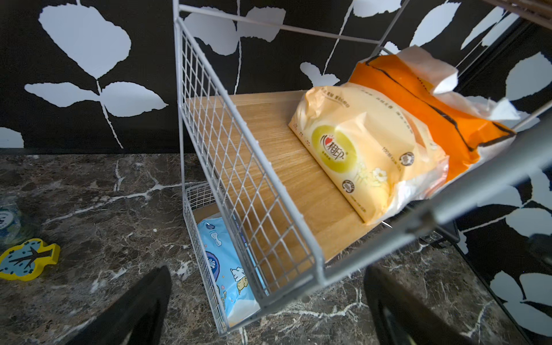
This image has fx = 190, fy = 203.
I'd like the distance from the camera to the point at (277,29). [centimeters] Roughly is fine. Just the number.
35
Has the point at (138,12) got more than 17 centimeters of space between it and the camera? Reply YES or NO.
YES
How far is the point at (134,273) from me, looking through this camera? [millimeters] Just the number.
299
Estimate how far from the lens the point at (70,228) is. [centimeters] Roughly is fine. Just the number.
31
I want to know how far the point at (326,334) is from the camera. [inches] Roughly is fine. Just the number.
13
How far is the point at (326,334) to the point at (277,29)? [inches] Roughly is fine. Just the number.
20
